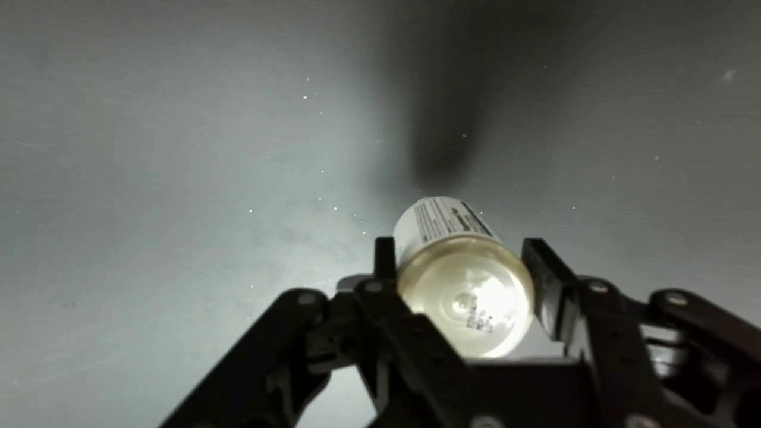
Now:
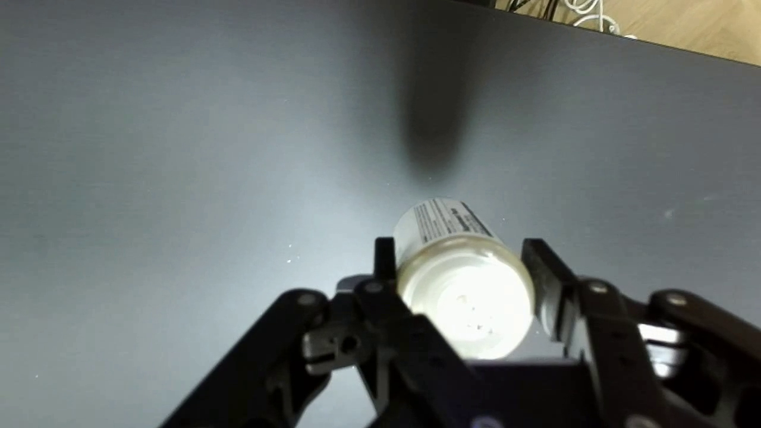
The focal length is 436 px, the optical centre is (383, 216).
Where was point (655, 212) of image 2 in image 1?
[716, 72]
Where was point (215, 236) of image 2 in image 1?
[225, 59]
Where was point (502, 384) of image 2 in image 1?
on the gripper
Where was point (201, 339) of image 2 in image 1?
[196, 183]
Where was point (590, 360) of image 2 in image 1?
on the gripper
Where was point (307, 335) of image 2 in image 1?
on the gripper
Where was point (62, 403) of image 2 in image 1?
[32, 250]
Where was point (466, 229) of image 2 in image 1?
moved
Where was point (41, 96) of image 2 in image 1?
out of view
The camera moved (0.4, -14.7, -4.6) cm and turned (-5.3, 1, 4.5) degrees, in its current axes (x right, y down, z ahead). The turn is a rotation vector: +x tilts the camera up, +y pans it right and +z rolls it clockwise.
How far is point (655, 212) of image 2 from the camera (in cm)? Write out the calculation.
Match in image 1: (716, 72)
Lens distortion: small
Without the rotation = (716, 72) rotated by (5.3, -1, -4.5) degrees = (702, 1)
Shift in y = 1 - 212 = -211 px
Pixels from centre = 1 - 216 = -215 px
Depth = (focal length · move down - pixels from centre · move ahead) / shift = (436 · (-14.7) - (-215) · (-4.6)) / (-211) = (-6409.2 - 989) / (-211) = -7398.2 / (-211) = 35.1 cm
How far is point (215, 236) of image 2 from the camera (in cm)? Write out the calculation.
Match in image 1: (225, 59)
Lens distortion: small
Without the rotation = (225, 59) rotated by (5.3, -1, -4.5) degrees = (196, 25)
Shift in y = 25 - 236 = -211 px
Pixels from centre = 25 - 216 = -191 px
Depth = (focal length · move down - pixels from centre · move ahead) / shift = (436 · (-14.7) - (-191) · (-4.6)) / (-211) = (-6409.2 - 878.6) / (-211) = -7287.8 / (-211) = 34.5 cm
